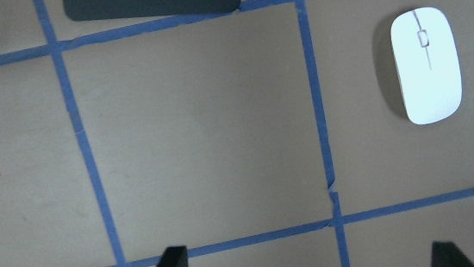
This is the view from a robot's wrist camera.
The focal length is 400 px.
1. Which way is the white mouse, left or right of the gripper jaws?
right
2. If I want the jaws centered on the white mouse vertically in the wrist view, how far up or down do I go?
up 9.0 cm
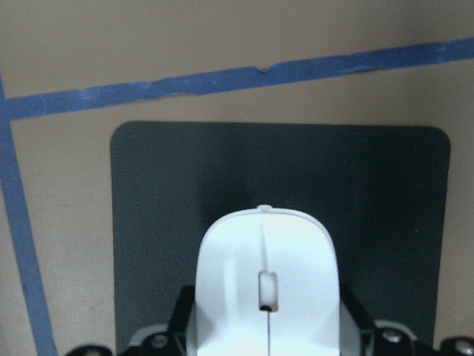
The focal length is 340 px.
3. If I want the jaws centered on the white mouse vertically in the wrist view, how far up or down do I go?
up 2.1 cm
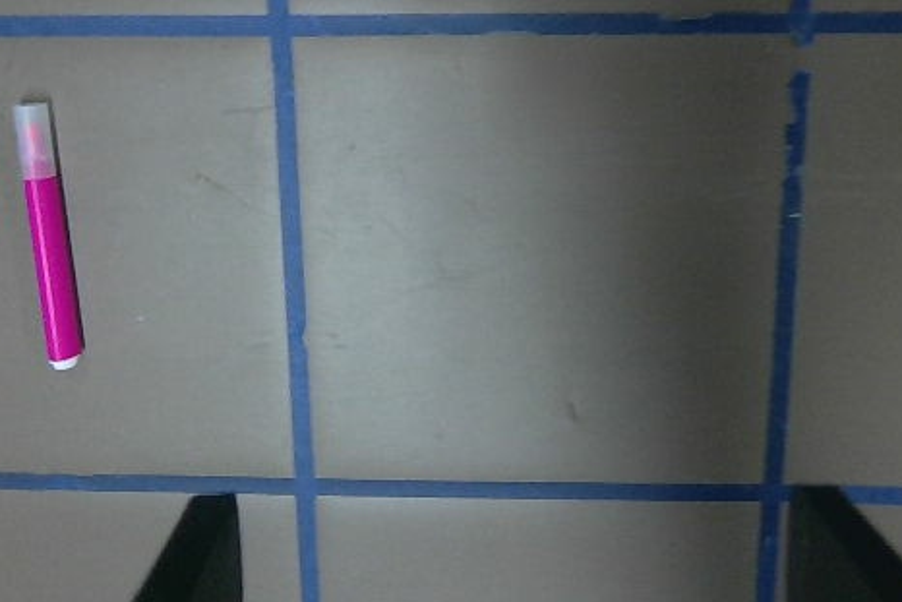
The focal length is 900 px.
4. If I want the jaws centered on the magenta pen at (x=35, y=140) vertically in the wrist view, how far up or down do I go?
up 4.9 cm
